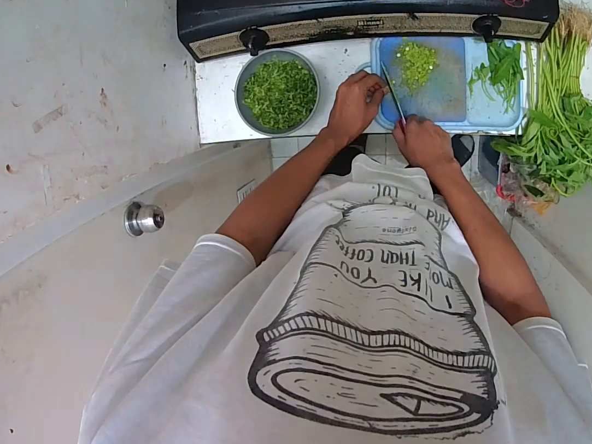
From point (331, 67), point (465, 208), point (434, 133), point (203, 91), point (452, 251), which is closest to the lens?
point (452, 251)

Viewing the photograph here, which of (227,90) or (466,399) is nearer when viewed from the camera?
(466,399)

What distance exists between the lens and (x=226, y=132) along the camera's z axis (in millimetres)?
703

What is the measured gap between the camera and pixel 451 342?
24.9 centimetres

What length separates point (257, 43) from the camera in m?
0.558

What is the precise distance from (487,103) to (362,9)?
1.037 ft

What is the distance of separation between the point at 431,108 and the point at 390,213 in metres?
0.310

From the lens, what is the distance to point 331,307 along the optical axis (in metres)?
0.257

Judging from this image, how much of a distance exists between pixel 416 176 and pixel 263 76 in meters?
0.345

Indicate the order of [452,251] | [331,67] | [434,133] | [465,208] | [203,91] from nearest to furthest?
[452,251] → [465,208] → [434,133] → [331,67] → [203,91]

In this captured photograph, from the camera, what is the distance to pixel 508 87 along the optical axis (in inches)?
20.76

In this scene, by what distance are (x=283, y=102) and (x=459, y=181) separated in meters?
0.351

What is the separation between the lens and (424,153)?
51.4 centimetres

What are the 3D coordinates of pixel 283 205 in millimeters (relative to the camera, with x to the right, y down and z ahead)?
(-16, -22, 447)

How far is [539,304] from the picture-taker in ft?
1.046

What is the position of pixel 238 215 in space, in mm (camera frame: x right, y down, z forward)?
(-71, -8, 410)

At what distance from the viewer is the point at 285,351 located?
0.217m

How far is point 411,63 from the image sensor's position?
544 millimetres

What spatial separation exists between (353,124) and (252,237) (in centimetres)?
26.3

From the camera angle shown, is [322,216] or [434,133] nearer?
[322,216]

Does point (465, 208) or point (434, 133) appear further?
point (434, 133)

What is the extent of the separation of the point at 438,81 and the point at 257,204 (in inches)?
16.38

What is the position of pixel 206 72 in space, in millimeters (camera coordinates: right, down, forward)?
(-207, -316, 666)
